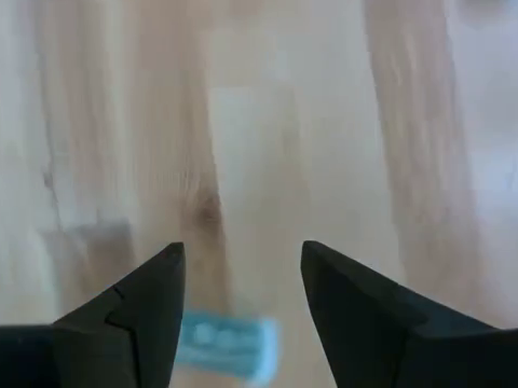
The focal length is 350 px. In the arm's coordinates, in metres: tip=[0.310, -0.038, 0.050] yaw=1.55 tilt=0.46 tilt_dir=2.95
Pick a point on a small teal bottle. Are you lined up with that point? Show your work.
Small teal bottle: pixel (228, 345)
Going straight down, the gripper lands at: (224, 250)
Offset right in the image ≈ 0.002 m
Offset up in the image ≈ -0.044 m
Image right, in the arm's axes = (cos(yaw), sin(yaw)) = (cos(1.55), sin(1.55)) = (0.021, 1.000)
Image up, in the arm's axes = (-sin(yaw), cos(yaw)) = (-1.000, 0.021)
Move = offset right × image right + offset up × image up = 0.002 × (0.021, 1.000) + (-0.044) × (-1.000, 0.021) = (0.044, 0.001) m
Target = tip + move = (0.310, -0.038) + (0.044, 0.001) = (0.354, -0.037) m
Length of the move = √(0.044² + 0.001²) = 0.044 m
Lined up (within 0.02 m)? 0.044 ≥ 0.02, so no
